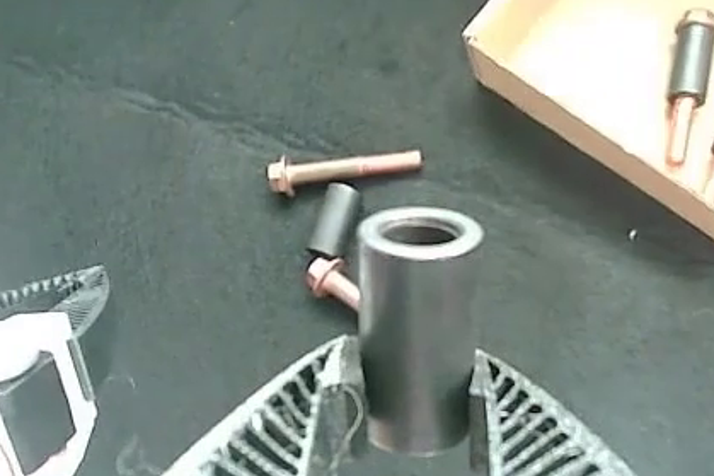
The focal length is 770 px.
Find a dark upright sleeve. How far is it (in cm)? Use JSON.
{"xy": [418, 318], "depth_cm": 11.9}
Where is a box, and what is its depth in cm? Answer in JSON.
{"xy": [587, 128], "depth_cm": 34.2}
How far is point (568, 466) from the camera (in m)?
0.10
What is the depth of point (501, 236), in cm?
37.1
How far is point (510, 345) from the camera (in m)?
0.35
